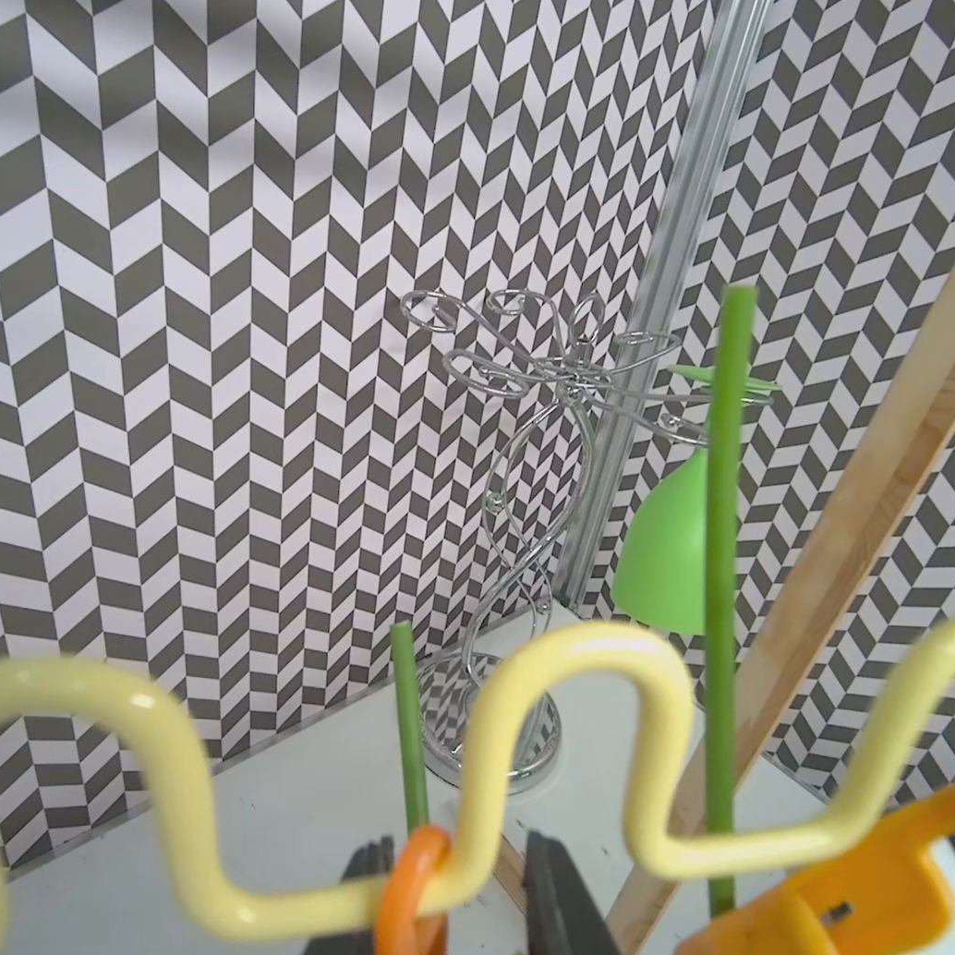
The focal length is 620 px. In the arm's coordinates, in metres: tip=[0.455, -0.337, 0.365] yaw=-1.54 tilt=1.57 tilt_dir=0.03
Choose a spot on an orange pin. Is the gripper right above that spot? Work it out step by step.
Orange pin: pixel (405, 878)
Going straight down, the gripper lands at: (427, 856)
Gap right in the image ≈ -0.004 m
Gap up in the image ≈ -0.013 m
Image right, in the arm's axes = (cos(yaw), sin(yaw)) = (cos(-1.54), sin(-1.54)) = (0.031, -1.000)
Image up, in the arm's axes = (-sin(yaw), cos(yaw)) = (1.000, 0.031)
Move = gap right × image right + gap up × image up = -0.004 × (0.031, -1.000) + (-0.013) × (1.000, 0.031) = (-0.013, 0.004) m
Goal = tip + move = (0.455, -0.337) + (-0.013, 0.004) = (0.442, -0.333) m
Distance to move = √((-0.013)² + 0.004²) = 0.014 m
Lined up (within 0.02 m)? 0.014 < 0.02, so yes
